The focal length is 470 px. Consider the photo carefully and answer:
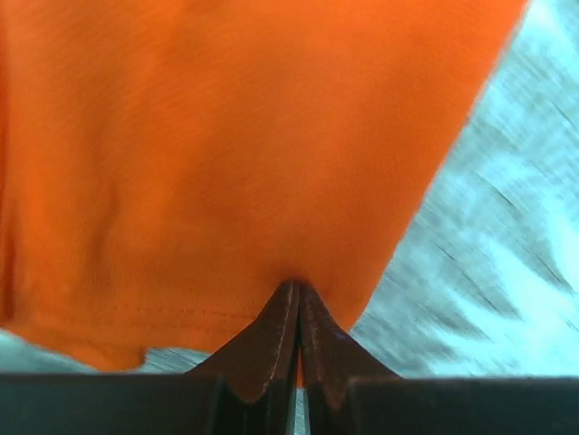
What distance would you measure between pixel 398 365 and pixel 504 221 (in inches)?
2.66

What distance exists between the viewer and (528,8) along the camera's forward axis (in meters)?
0.104

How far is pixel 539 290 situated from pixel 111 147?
13.7cm

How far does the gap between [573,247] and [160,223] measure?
12.3cm

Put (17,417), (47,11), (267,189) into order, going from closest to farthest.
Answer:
(17,417)
(47,11)
(267,189)

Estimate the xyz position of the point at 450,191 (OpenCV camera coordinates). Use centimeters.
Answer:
(4.5, -0.7, 13.0)

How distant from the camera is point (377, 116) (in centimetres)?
11.9

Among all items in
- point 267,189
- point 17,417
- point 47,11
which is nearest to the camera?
point 17,417

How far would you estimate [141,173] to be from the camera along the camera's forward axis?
12.5cm

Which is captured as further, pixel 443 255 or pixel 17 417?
pixel 443 255

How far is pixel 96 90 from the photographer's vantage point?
11.5cm

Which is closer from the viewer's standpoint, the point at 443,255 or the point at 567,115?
the point at 567,115

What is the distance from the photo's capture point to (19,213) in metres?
0.128

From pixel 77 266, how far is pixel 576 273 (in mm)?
152

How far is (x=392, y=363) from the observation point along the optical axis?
0.549 ft

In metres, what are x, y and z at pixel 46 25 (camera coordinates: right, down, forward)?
(-0.054, -0.043, 0.107)

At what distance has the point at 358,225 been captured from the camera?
134mm

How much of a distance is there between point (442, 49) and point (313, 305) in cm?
7.0

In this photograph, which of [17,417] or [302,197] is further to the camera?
[302,197]

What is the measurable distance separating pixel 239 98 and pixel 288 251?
4.6 centimetres

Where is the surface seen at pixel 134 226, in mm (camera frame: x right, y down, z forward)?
(-43, 3, 131)

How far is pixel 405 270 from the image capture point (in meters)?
0.145

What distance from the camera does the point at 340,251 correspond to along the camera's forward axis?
13.8 cm
